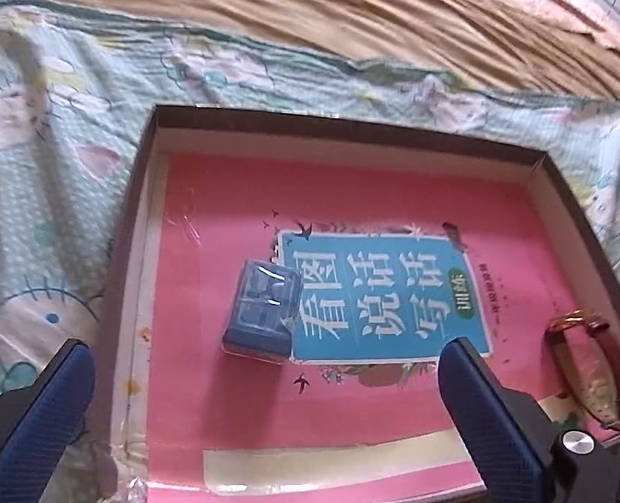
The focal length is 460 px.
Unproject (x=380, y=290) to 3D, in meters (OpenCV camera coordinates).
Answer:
(0.040, 0.022, 0.259)

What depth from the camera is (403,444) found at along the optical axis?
21.0cm

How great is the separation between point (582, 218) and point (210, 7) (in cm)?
40.5

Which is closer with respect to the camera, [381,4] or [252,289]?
[252,289]

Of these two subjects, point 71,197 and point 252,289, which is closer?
point 252,289

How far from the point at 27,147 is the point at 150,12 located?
22.5 centimetres

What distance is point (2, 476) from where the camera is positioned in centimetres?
6.0

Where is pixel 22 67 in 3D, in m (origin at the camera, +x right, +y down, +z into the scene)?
(-0.241, -0.154, 0.313)

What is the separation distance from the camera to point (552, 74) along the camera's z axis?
52.6 centimetres

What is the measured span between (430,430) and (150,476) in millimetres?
136

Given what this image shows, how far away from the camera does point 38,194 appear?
24.2cm

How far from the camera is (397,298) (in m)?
0.258

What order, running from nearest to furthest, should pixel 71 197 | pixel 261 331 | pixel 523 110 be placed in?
pixel 261 331 → pixel 71 197 → pixel 523 110

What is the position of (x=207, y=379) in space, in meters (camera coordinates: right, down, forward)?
(-0.047, 0.061, 0.208)

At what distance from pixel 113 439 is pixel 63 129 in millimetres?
205

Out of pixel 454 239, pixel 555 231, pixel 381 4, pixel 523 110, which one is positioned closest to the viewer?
pixel 454 239

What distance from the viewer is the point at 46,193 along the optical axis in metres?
0.243

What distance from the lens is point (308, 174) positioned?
30.4cm

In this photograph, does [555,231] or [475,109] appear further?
[475,109]

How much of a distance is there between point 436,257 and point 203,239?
0.143 meters

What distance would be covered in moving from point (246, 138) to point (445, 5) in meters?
0.453

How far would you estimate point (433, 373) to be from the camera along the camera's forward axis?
0.781ft

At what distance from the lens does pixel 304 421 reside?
0.678 ft
